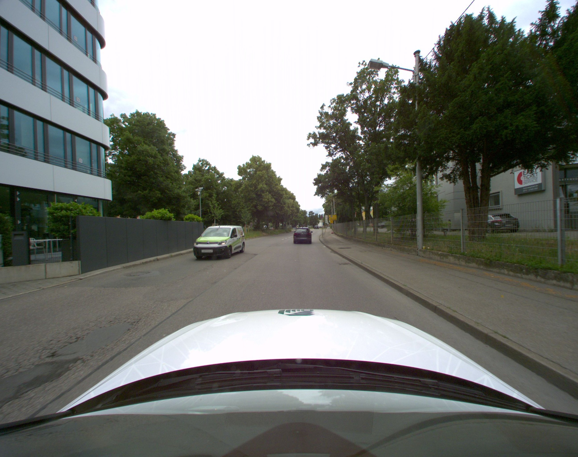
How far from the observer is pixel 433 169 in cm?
1179

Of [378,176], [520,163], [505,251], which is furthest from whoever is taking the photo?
[378,176]

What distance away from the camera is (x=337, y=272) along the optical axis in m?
7.40

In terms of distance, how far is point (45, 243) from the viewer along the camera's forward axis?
7.02 meters

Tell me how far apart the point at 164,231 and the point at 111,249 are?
11.6ft

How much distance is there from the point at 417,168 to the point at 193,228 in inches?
551

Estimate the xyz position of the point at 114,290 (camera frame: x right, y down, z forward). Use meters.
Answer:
(-4.66, 1.63, 5.65)

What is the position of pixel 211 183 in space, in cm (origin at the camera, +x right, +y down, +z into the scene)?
(-1506, -804, 4021)

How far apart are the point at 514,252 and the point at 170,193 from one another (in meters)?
28.1

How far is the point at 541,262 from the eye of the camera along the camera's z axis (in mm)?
4619

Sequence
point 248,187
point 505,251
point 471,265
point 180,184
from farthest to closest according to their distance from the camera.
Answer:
1. point 248,187
2. point 180,184
3. point 471,265
4. point 505,251

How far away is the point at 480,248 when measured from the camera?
6.29m

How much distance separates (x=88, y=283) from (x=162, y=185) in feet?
70.5

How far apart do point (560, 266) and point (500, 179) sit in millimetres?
21030

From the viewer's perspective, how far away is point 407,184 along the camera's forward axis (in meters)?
12.2

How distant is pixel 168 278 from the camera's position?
6.83 m

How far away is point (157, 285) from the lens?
19.3 feet

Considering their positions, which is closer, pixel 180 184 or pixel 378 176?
pixel 378 176

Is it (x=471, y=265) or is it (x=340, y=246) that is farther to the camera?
(x=340, y=246)

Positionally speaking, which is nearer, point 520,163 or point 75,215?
point 75,215

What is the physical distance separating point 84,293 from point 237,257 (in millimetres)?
6557

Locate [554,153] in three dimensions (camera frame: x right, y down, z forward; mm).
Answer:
(10222, -2863, 8469)

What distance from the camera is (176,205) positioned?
2667cm
